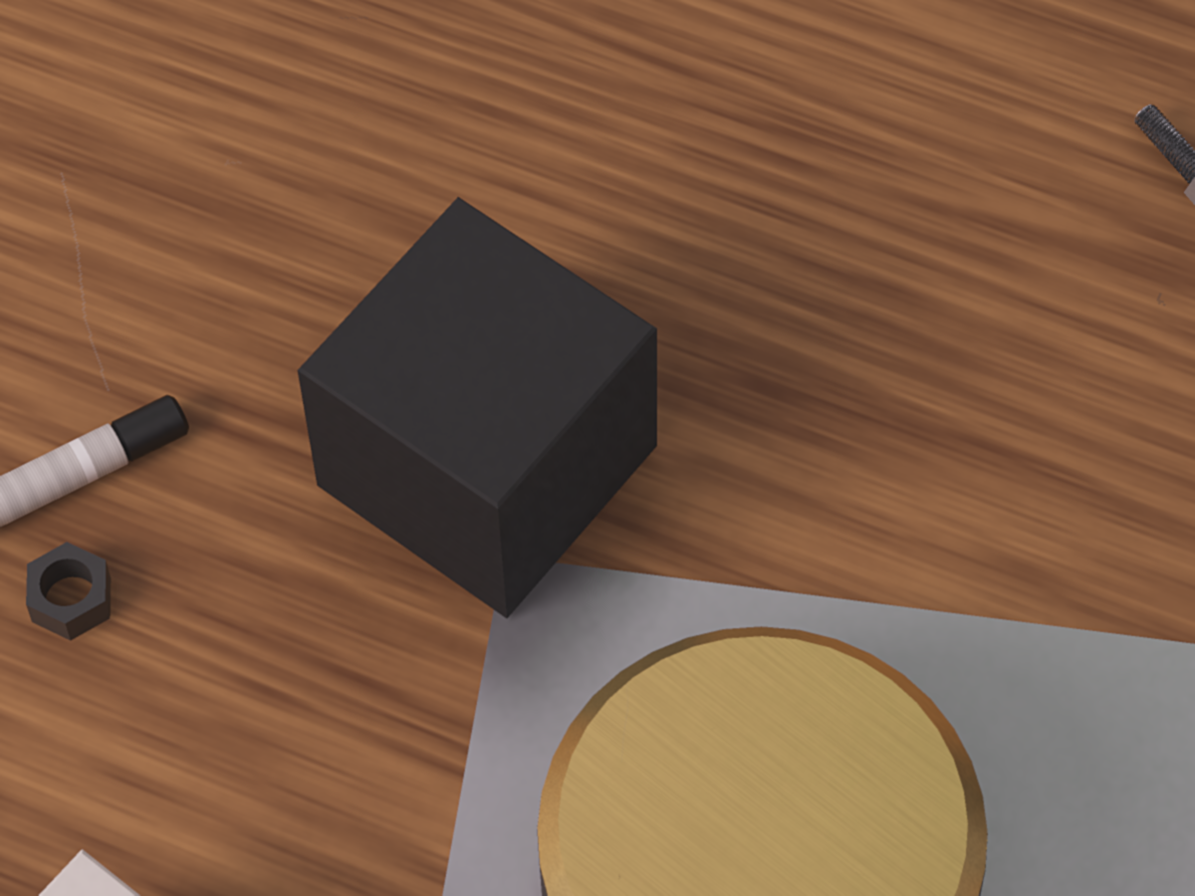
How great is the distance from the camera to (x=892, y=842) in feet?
2.356

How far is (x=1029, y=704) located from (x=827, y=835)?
2.75 inches

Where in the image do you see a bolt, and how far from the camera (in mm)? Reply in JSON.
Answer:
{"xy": [1169, 143], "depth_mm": 826}

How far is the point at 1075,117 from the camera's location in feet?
2.745

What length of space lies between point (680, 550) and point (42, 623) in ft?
0.431

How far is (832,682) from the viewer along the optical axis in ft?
2.408

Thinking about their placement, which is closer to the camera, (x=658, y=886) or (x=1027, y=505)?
(x=658, y=886)

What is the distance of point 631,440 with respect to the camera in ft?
2.563

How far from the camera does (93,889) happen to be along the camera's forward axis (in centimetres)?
71.2

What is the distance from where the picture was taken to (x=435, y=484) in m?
0.748

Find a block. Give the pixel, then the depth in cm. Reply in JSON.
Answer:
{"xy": [482, 405], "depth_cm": 74.6}

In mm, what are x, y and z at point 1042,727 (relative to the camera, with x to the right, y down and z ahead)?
(89, 56, 767)

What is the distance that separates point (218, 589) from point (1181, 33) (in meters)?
0.247

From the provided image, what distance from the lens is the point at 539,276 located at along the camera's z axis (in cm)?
76.0

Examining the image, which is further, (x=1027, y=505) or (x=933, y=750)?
(x=1027, y=505)

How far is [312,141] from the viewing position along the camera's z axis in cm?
83.7

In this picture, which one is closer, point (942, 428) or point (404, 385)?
point (404, 385)

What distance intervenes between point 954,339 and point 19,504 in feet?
0.652

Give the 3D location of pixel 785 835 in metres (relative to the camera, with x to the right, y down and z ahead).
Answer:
(0.035, 0.073, 0.719)
